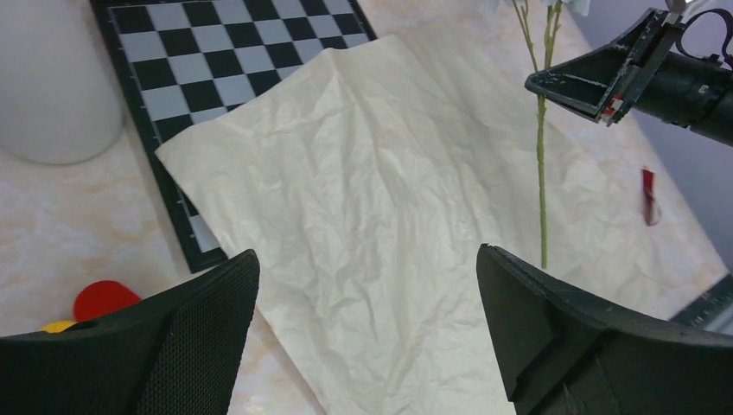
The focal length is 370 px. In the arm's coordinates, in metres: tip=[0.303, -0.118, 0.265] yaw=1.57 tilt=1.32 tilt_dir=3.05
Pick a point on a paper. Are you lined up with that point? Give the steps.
Paper: pixel (362, 175)
Spot straight below the gripper: (292, 325)
Gap right in the image: about 0.056 m
Gap up in the image: about 0.152 m
Image right, in the arm's axes = (cos(yaw), sin(yaw)) = (cos(1.57), sin(1.57)) = (0.001, 1.000)
Image up, in the arm's axes = (-sin(yaw), cos(yaw)) = (-1.000, 0.001)
Move = gap right * image right + gap up * image up = 0.056 * (0.001, 1.000) + 0.152 * (-1.000, 0.001) = (-0.152, 0.056) m
Target = tip + move = (0.303, -0.118) + (-0.152, 0.056) = (0.151, -0.062) m
Length of the move = sqrt((-0.152)^2 + 0.056^2) = 0.162 m
Lined up (within 0.02 m)? 0.162 >= 0.02, so no
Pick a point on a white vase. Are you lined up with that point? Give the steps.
White vase: pixel (60, 97)
Spot straight below the gripper: (292, 325)
Gap right in the image: about -0.197 m
Gap up in the image: about 0.144 m
Image right, in the arm's axes = (cos(yaw), sin(yaw)) = (cos(1.57), sin(1.57)) = (0.001, 1.000)
Image up, in the arm's axes = (-sin(yaw), cos(yaw)) = (-1.000, 0.001)
Move = gap right * image right + gap up * image up = -0.197 * (0.001, 1.000) + 0.144 * (-1.000, 0.001) = (-0.144, -0.197) m
Target = tip + move = (0.303, -0.118) + (-0.144, -0.197) = (0.159, -0.315) m
Length of the move = sqrt((-0.144)^2 + (-0.197)^2) = 0.244 m
Lined up (within 0.02 m)? 0.244 >= 0.02, so no
